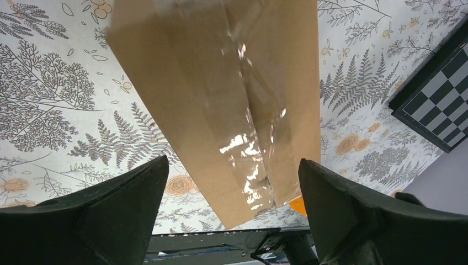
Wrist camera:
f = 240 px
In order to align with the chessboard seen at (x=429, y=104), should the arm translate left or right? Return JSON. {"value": "right"}
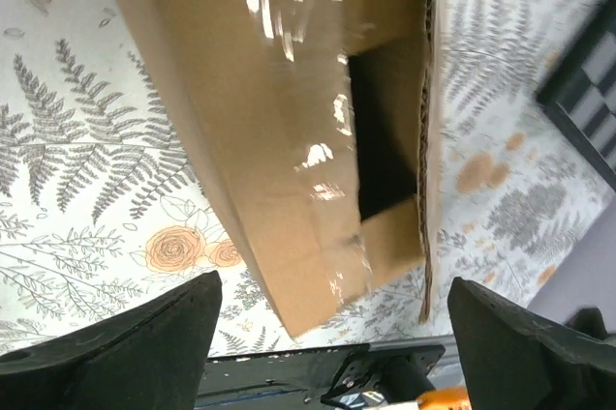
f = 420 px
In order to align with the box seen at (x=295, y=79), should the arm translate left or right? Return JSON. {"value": "left"}
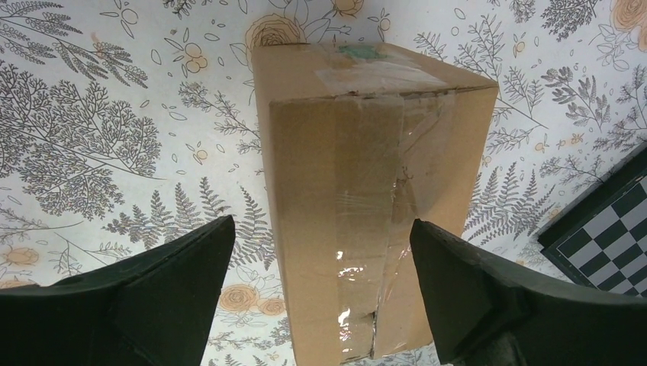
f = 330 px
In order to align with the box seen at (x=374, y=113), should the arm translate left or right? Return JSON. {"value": "right"}
